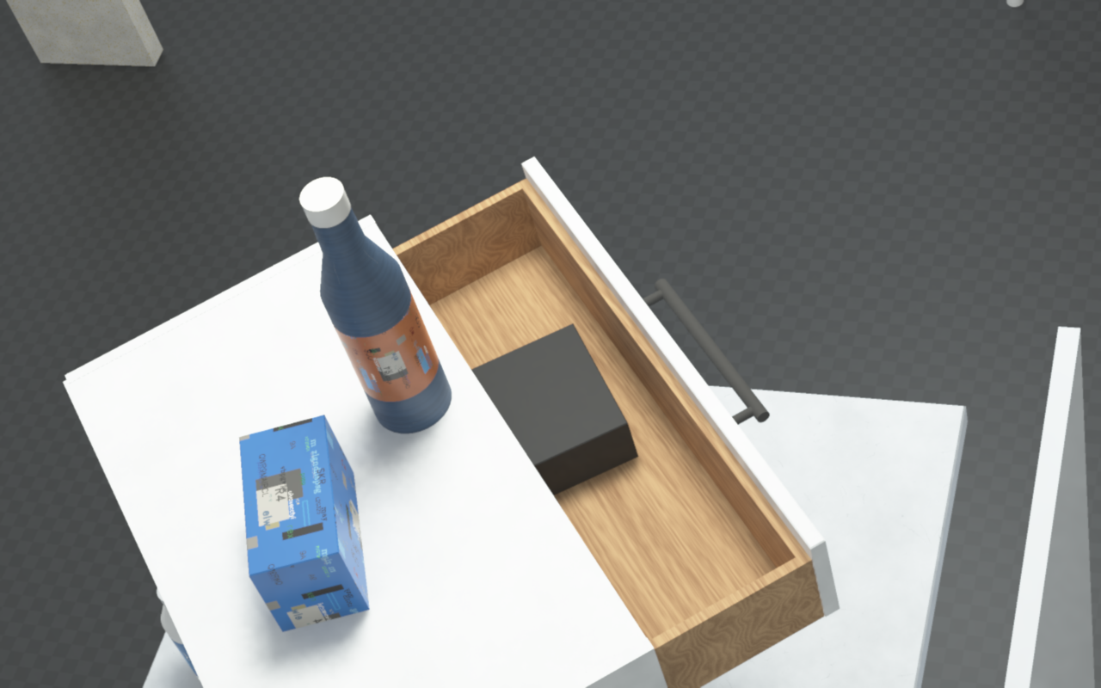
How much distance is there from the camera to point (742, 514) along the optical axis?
156.2 centimetres

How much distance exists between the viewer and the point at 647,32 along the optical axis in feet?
12.418

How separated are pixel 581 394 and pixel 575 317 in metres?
0.124

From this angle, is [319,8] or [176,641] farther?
[319,8]

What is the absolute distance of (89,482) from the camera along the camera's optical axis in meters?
3.413

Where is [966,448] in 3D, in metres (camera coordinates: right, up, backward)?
(0.605, -0.152, -3.090)

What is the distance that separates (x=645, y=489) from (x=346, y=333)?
10.94 inches

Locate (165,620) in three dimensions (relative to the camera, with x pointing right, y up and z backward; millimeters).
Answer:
(-368, -264, -2030)

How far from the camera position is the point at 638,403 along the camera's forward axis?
1.665 meters

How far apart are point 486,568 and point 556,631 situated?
75mm

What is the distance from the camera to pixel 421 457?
1549mm

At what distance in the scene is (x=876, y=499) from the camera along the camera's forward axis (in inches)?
81.65

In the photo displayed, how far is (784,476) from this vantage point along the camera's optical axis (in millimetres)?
2114

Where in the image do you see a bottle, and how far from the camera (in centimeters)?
[375,316], 146.3 centimeters

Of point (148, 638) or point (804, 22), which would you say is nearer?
point (148, 638)

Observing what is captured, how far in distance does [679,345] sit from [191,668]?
1386 mm

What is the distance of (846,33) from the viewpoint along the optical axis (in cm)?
367.3
